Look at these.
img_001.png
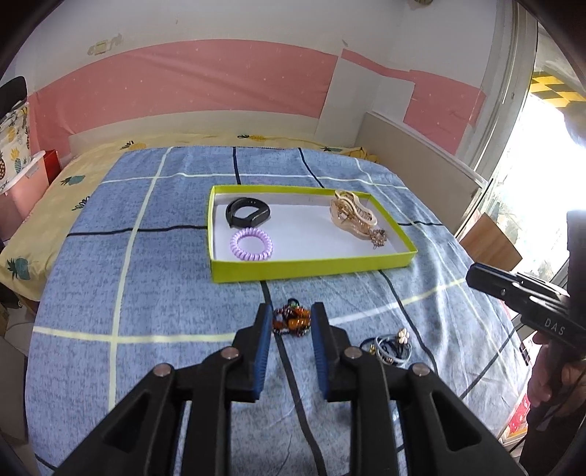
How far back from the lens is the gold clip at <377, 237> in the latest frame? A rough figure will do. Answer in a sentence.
The gold clip at <377, 237> in the latest frame lies at roughly 332 millimetres from the camera.
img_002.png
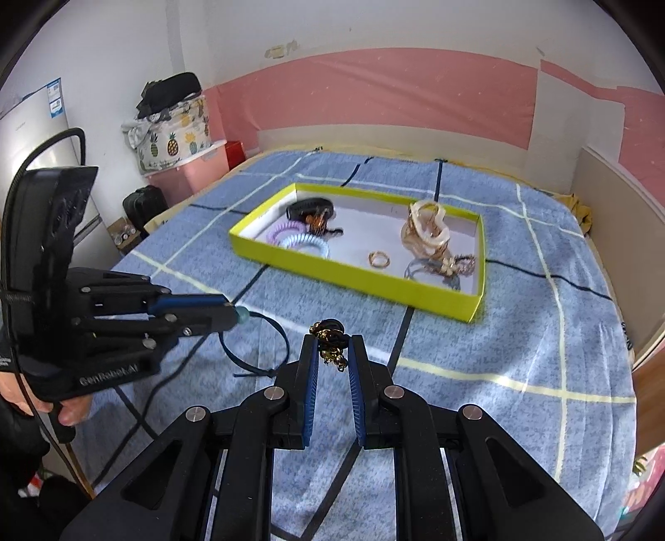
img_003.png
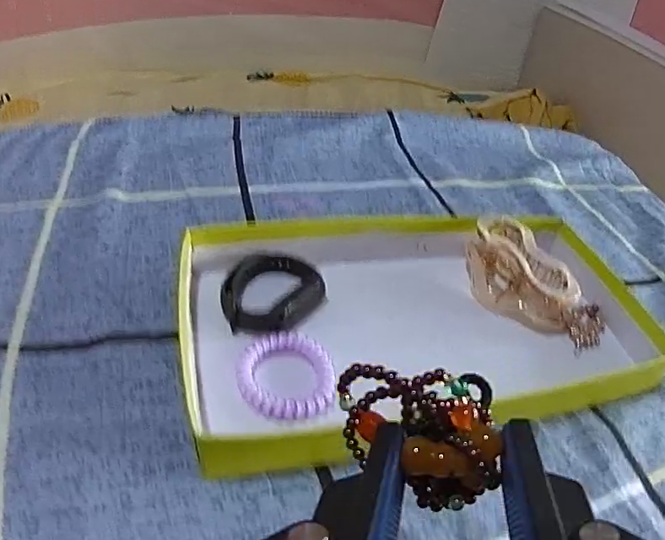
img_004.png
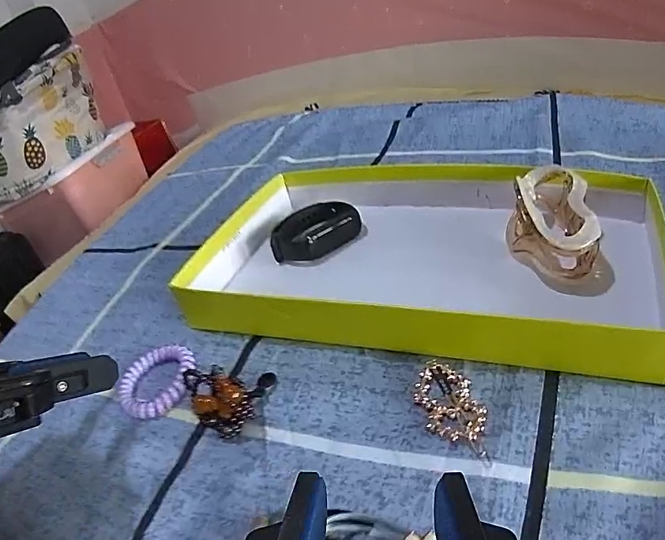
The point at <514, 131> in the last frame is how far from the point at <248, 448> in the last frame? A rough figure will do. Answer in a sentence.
As the crow flies, the point at <248, 448> in the last frame to the point at <514, 131> in the last frame is 378 millimetres.
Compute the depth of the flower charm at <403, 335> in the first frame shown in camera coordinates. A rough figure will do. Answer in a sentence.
The camera sees the flower charm at <403, 335> in the first frame shown at a depth of 208 millimetres.
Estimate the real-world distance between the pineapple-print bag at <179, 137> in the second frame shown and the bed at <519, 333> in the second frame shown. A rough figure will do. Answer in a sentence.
From the pineapple-print bag at <179, 137> in the second frame shown to the bed at <519, 333> in the second frame shown it is 1577 millimetres.
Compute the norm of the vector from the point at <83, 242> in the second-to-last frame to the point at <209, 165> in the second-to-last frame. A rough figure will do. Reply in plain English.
Straight-line distance, the point at <83, 242> in the second-to-last frame to the point at <209, 165> in the second-to-last frame: 135 millimetres.
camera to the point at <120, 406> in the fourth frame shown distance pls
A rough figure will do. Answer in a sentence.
Measured from the camera, the point at <120, 406> in the fourth frame shown is 260 millimetres away.
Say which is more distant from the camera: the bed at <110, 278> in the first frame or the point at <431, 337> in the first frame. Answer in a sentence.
Ranking the bed at <110, 278> in the first frame and the point at <431, 337> in the first frame by depth, the farther comes out as the point at <431, 337> in the first frame.
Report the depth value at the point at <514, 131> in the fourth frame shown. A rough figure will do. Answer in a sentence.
The distance from the camera to the point at <514, 131> in the fourth frame shown is 435 millimetres.
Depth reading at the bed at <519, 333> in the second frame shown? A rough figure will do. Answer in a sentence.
In camera coordinates, the bed at <519, 333> in the second frame shown has a depth of 184 millimetres.
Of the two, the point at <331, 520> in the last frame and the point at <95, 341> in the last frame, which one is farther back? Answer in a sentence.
As for the point at <331, 520> in the last frame and the point at <95, 341> in the last frame, the farther away is the point at <95, 341> in the last frame.
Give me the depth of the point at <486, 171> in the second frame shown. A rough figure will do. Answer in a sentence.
The distance between the lens and the point at <486, 171> in the second frame shown is 1071 millimetres.
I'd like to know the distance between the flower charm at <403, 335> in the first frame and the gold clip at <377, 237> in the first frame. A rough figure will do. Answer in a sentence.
The flower charm at <403, 335> in the first frame and the gold clip at <377, 237> in the first frame sit about 168 millimetres from each other.
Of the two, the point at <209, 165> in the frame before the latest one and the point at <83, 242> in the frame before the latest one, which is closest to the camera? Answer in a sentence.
When the point at <209, 165> in the frame before the latest one and the point at <83, 242> in the frame before the latest one are compared by distance to the camera, the closer is the point at <83, 242> in the frame before the latest one.
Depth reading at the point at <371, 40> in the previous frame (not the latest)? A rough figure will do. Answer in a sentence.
Along the camera's viewing axis, the point at <371, 40> in the previous frame (not the latest) is 1337 millimetres out.
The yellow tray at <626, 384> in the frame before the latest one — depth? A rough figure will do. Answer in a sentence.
The yellow tray at <626, 384> in the frame before the latest one lies at roughly 257 millimetres from the camera.
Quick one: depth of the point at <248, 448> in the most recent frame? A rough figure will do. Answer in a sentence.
Seen from the camera, the point at <248, 448> in the most recent frame lies at a depth of 212 millimetres.
